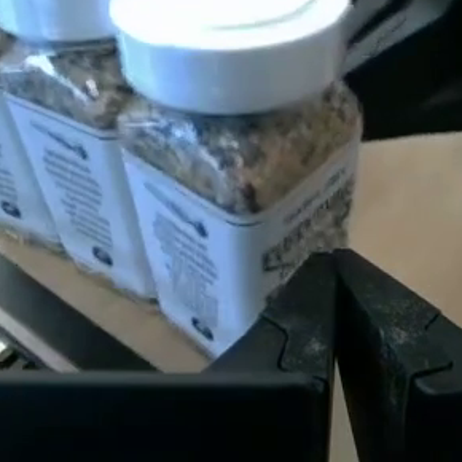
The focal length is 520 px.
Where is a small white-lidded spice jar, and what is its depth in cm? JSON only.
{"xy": [239, 126], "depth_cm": 9.8}
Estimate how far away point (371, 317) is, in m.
0.074
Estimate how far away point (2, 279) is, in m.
0.141
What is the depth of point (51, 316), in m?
0.134
